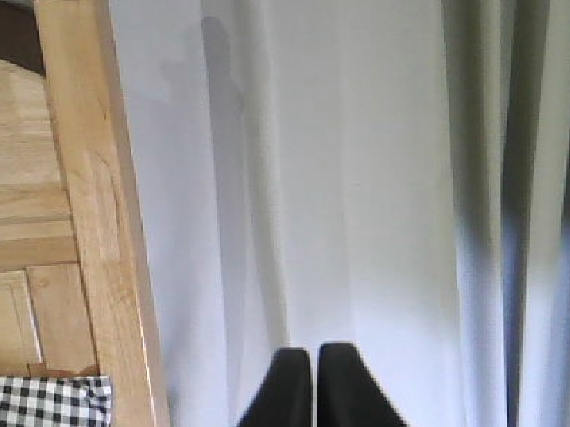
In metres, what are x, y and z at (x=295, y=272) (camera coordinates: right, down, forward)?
(0.013, 0.073, 0.878)

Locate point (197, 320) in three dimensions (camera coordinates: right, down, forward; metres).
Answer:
(-0.117, 0.144, 0.958)

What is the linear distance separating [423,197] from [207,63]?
1.046 feet

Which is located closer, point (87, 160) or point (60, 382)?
point (87, 160)

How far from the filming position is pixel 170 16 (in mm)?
873

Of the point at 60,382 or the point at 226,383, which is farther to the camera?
the point at 226,383

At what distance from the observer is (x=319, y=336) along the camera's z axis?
2.986ft

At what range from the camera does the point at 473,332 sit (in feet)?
3.433

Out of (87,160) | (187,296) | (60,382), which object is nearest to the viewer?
(87,160)

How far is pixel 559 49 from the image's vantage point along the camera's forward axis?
92.0 cm

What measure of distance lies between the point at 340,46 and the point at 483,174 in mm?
276

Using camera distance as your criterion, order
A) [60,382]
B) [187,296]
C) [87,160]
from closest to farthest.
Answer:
[87,160]
[60,382]
[187,296]

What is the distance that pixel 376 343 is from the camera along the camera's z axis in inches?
37.06

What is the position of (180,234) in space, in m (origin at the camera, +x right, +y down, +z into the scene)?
(-0.138, 0.028, 0.944)

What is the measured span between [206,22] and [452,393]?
1.893ft

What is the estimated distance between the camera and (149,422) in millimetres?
871

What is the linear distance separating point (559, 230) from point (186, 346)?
1.794 ft

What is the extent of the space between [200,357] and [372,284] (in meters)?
0.252

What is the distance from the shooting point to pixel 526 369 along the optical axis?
3.456 ft

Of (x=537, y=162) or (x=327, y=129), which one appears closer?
(x=327, y=129)

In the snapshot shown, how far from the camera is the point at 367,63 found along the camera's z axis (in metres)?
0.863

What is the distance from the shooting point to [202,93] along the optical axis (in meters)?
0.901

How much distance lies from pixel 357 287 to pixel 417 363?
0.429 feet
